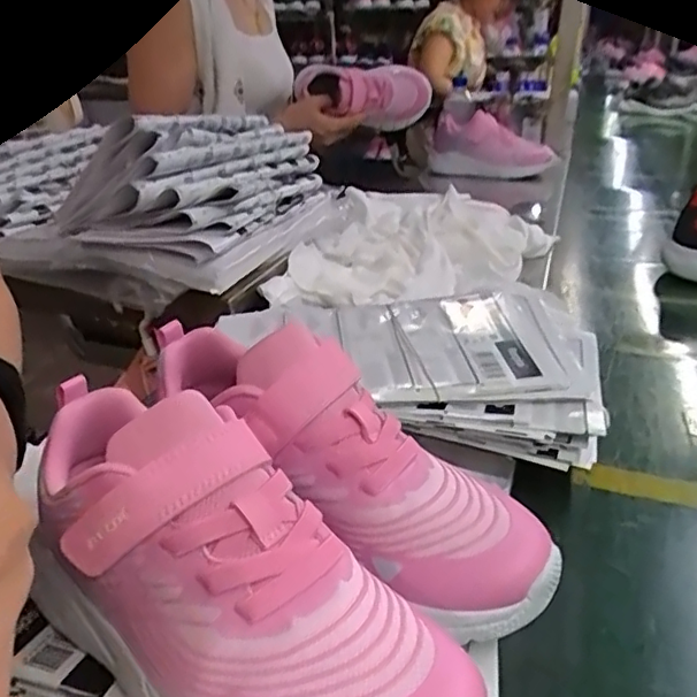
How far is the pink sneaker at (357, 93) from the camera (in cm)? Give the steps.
Opposite edges: (295, 96), (432, 98)
Real size parallel to the image plane ≈ 22.3 cm
Size in pixels = sqrt((432 - 295)^2 + (98 - 96)^2) = 137 px
Focal length ≈ 650 px
Depth = focal length * real size / size in pixels = 650 * 22.3 / 137 = 105.8 cm
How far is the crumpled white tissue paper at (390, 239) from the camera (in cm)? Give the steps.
Opposite edges: (293, 248), (555, 242)
Real size parallel to the image plane ≈ 29.5 cm
Size in pixels = sqrt((555 - 293)^2 + (248 - 242)^2) = 262 px
Depth = focal length * real size / size in pixels = 650 * 29.5 / 262 = 73.2 cm
